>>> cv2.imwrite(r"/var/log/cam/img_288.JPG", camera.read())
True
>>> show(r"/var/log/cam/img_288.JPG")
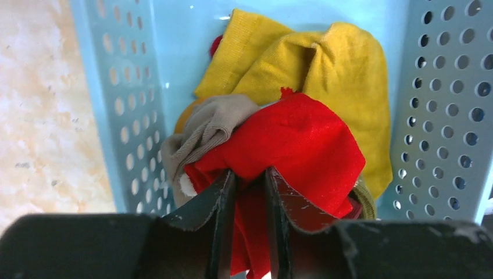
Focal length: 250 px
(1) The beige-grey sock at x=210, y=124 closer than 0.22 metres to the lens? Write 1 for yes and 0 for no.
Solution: 1
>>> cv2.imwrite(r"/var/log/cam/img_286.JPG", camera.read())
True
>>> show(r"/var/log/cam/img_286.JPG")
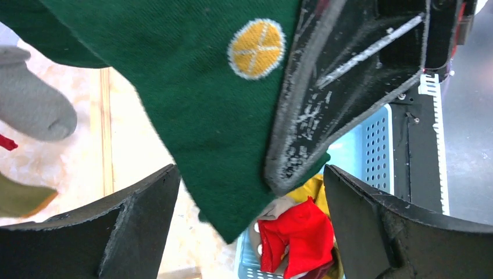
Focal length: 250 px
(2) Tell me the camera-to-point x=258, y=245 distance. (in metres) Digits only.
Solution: 0.382
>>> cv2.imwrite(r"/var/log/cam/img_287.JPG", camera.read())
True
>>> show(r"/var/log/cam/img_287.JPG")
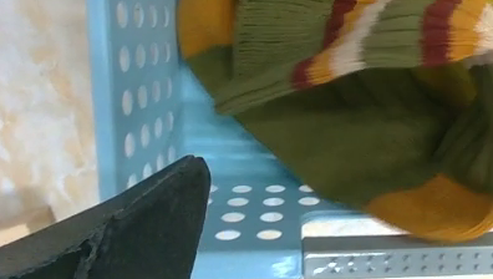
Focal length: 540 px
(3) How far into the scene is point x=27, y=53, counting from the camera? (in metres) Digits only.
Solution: 0.268
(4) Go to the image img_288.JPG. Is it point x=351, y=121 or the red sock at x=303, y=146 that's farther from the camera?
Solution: point x=351, y=121
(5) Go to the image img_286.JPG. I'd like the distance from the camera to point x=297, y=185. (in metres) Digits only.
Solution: 0.085
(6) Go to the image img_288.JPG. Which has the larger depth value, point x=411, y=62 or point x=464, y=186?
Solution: point x=411, y=62
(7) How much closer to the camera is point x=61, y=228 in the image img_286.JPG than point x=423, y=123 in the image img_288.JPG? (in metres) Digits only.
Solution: 0.124
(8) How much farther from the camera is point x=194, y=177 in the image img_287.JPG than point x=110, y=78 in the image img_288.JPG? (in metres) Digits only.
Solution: 0.025
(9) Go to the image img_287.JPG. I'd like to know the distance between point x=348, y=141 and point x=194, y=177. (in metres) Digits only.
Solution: 0.114
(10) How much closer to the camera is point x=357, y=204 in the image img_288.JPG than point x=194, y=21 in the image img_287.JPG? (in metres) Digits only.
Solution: 0.073
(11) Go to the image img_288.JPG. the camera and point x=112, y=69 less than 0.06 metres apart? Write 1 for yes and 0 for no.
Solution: 0
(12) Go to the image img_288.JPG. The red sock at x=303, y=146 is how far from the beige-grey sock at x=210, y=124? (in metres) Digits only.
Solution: 0.055
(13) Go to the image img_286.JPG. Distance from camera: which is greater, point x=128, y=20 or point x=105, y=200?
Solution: point x=105, y=200
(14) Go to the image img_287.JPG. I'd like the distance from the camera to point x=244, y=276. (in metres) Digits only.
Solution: 0.189
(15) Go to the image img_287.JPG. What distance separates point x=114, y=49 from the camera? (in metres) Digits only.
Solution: 0.184
